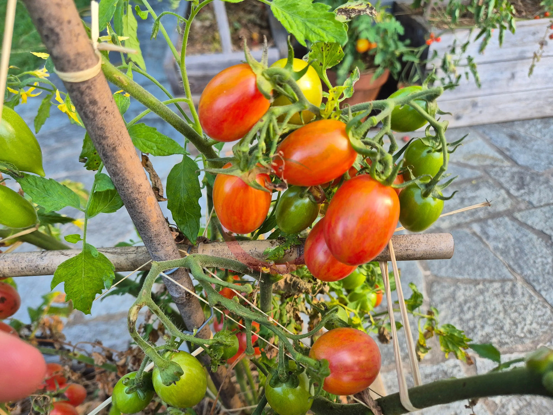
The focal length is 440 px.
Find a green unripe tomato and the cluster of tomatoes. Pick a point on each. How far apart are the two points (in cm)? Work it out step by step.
Green unripe tomato: at (305, 88), depth ≈ 22.9 cm
Cluster of tomatoes: at (314, 172), depth ≈ 21.9 cm
Offset in the image plane ≈ 4.5 cm
Depth offset = 22.9 - 21.9 = 1.0 cm
Distance = √(offset in the image plane² + depth offset²) = √(4.5² + 1.0²) = 4.6 cm
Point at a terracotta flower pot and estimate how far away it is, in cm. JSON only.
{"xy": [363, 86], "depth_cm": 108.5}
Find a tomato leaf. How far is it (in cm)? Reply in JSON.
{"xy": [185, 197], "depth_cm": 29.3}
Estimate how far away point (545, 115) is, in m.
1.184
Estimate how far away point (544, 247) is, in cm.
83.7
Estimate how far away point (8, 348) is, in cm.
19.0
